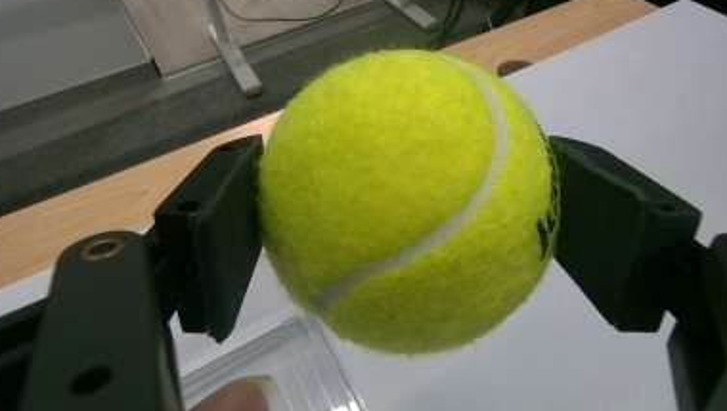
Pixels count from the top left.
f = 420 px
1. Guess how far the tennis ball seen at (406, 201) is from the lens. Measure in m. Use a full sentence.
From the viewpoint of this photo, the tennis ball seen at (406, 201) is 0.078 meters away.
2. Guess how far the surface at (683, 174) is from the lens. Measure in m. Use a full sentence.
From the viewpoint of this photo, the surface at (683, 174) is 0.330 meters away.
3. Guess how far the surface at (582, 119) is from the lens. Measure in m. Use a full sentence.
From the viewpoint of this photo, the surface at (582, 119) is 0.376 meters away.
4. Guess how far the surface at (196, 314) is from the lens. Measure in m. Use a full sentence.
From the viewpoint of this photo, the surface at (196, 314) is 0.083 meters away.
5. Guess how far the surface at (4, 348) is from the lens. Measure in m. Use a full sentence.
From the viewpoint of this photo, the surface at (4, 348) is 0.069 meters away.
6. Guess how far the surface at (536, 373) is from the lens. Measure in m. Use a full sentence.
From the viewpoint of this photo, the surface at (536, 373) is 0.243 meters away.
